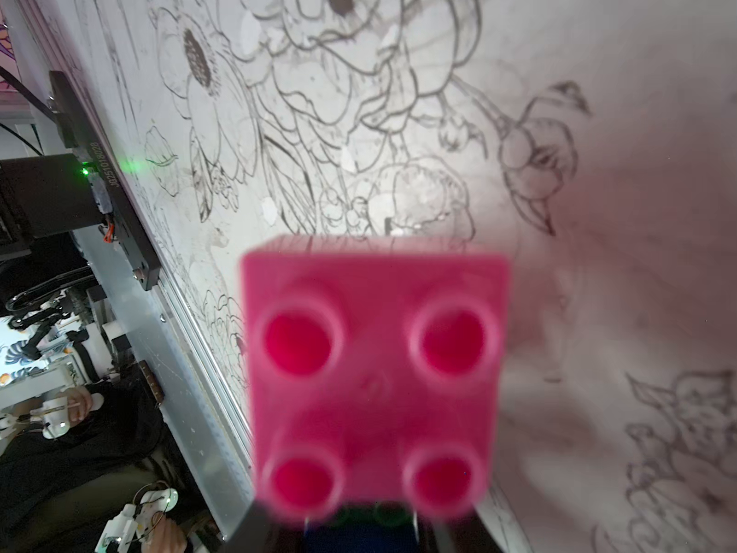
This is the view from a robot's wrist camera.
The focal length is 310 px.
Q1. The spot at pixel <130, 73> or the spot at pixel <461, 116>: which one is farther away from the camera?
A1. The spot at pixel <130, 73>

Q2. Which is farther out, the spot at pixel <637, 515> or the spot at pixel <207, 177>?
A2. The spot at pixel <207, 177>

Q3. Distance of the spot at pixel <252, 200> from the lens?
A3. 13.6cm

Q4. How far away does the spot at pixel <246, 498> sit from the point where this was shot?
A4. 36.9cm

